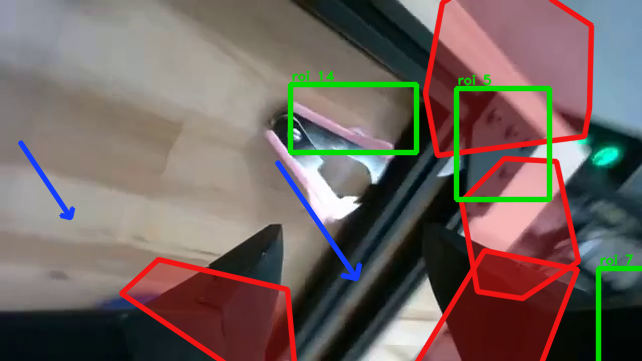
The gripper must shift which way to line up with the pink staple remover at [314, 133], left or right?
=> left
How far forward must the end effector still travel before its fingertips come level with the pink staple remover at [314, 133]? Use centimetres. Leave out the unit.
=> 4
